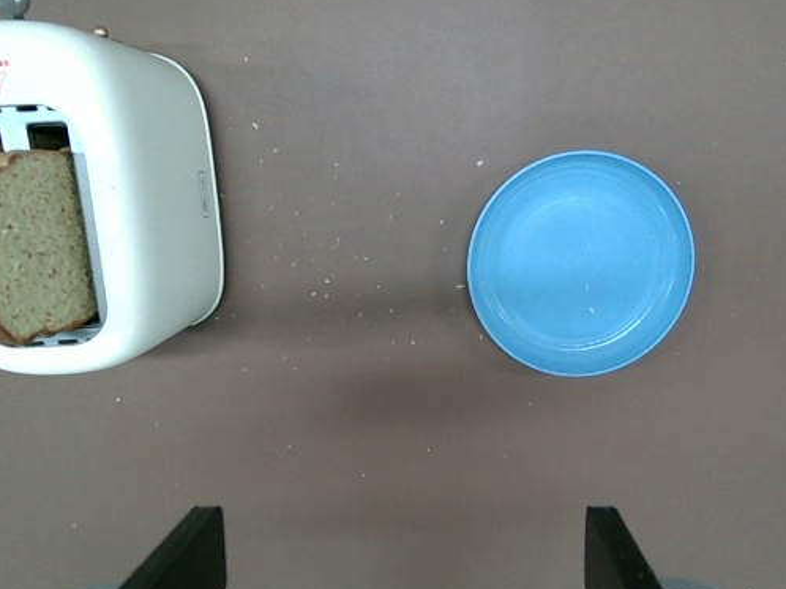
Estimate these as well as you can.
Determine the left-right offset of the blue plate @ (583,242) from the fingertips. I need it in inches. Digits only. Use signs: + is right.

5.2

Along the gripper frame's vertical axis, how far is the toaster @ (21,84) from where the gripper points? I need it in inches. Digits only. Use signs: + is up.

6.5

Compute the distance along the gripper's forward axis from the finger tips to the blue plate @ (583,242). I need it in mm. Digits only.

387

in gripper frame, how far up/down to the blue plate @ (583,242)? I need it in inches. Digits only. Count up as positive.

2.7

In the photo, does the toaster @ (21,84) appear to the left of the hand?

yes

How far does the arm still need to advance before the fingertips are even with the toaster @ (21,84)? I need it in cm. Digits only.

21.2

